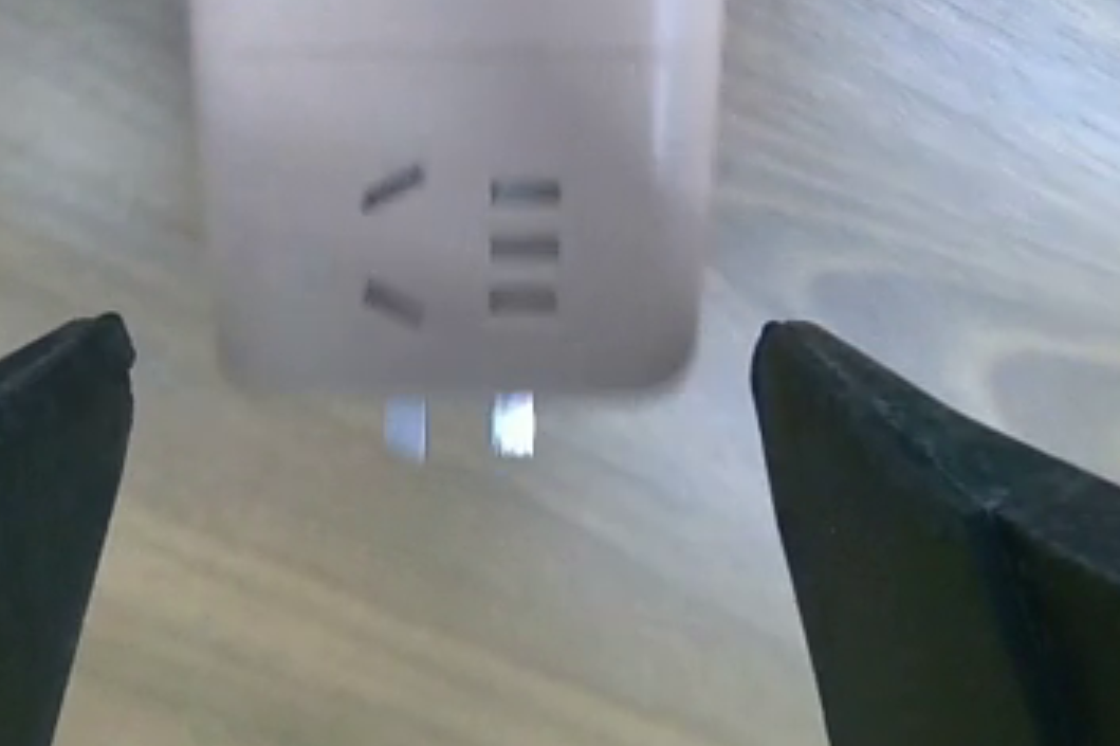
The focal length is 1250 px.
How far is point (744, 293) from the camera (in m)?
0.201
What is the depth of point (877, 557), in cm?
10.9
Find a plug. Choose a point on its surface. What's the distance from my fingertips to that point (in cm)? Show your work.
Where the fingertips would meet: at (442, 344), depth ≈ 14.9 cm
Plug: at (458, 55), depth ≈ 12.8 cm
Ahead = object depth − fingertip depth = 12.8 − 14.9 = -2.1 cm
Right of the fingertips ≈ 0.2 cm
Down from the fingertips ≈ -3.2 cm
Straight-line distance = √(ahead² + right² + down²) = √((-2.1)² + 0.2² + (-3.2)²) = 3.8 cm
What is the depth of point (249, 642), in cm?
22.2
